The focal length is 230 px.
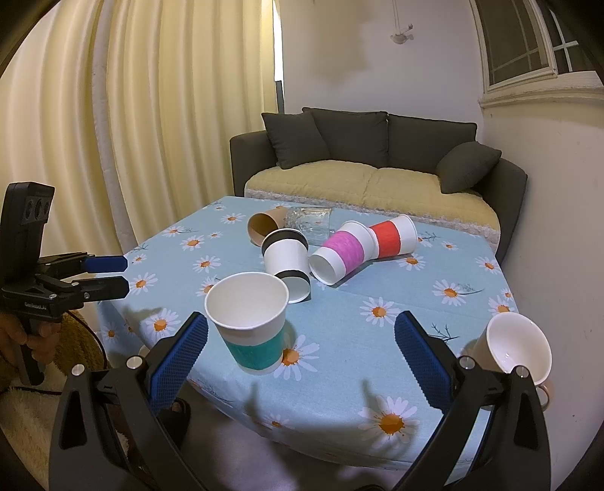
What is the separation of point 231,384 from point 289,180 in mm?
904

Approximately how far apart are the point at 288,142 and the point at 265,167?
0.17 metres

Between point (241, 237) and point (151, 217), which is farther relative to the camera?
point (151, 217)

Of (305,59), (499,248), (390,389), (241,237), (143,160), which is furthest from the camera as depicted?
(305,59)

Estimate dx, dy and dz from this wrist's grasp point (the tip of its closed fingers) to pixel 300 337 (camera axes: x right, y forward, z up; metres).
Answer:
(0.000, 0.133, -0.066)

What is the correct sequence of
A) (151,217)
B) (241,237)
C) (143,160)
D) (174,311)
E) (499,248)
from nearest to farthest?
(174,311)
(241,237)
(499,248)
(143,160)
(151,217)

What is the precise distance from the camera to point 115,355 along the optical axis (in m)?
0.39

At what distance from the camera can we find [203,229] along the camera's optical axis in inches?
20.77

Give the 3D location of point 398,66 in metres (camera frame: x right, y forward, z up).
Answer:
(0.610, 0.989, 1.139)

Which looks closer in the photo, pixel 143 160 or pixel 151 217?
pixel 143 160

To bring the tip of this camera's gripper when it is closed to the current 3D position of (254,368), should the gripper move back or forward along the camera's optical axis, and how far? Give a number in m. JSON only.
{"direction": "forward", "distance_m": 0.080}

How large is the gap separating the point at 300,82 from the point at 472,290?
5.372ft

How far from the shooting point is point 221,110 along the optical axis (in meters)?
1.10

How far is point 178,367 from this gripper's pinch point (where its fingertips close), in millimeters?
74

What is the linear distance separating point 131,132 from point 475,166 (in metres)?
1.44

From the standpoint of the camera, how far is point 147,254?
1.424 ft

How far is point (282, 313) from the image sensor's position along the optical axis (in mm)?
183

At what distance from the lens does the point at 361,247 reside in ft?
1.10

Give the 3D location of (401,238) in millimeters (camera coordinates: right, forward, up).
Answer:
(171, 362, 21)

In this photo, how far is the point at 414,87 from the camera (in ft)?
3.35

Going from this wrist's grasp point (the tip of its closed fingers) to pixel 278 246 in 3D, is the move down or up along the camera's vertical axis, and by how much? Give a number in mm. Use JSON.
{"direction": "up", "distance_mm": 44}

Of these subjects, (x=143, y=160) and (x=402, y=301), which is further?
(x=143, y=160)

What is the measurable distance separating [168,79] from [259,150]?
0.61 meters

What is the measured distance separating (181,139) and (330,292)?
104.2 cm

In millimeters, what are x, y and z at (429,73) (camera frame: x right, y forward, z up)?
(786, 924, 1080)

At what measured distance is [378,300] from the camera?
0.31m

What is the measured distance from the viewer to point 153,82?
2.095 feet
